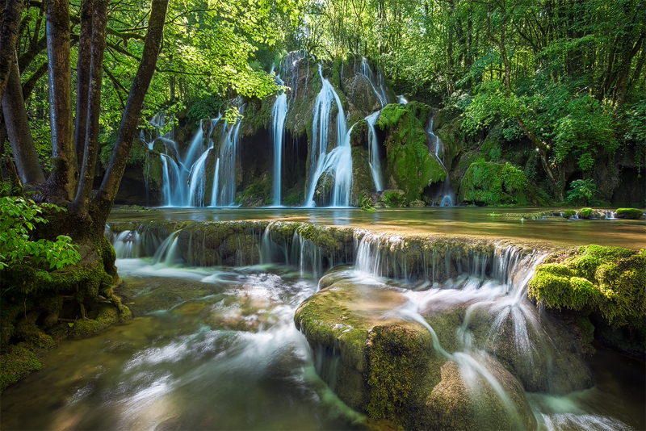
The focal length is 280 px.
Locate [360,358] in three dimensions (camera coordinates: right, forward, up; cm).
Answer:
(34, 252, -129)

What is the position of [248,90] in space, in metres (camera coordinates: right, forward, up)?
(-1.73, 6.50, 2.89)

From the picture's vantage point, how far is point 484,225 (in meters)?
6.01

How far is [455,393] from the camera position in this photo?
2.31m

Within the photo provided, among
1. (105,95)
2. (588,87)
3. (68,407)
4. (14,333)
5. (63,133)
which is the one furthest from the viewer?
(588,87)

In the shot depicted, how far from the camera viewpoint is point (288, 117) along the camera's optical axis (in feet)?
63.9

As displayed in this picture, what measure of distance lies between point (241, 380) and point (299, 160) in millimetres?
18064

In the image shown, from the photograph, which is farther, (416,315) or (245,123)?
(245,123)

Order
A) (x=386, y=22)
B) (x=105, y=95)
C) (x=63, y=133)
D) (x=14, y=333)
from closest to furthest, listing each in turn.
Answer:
(x=14, y=333)
(x=63, y=133)
(x=105, y=95)
(x=386, y=22)

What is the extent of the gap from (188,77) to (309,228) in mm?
4907

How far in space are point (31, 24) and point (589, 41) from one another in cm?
1926

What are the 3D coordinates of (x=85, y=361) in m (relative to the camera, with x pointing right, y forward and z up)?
(-2.69, 3.18, -1.65)

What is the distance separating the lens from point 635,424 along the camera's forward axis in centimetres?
236

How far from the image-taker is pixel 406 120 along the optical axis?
16047 mm

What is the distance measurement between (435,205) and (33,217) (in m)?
15.2

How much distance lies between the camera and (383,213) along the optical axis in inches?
399

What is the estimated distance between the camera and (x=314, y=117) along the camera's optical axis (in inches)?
725

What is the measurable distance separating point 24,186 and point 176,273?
318 centimetres

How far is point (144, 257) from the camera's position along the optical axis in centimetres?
738

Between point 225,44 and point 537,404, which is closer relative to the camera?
point 537,404

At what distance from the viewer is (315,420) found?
250cm

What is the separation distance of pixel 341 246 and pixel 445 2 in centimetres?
2395

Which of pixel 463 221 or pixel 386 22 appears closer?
pixel 463 221
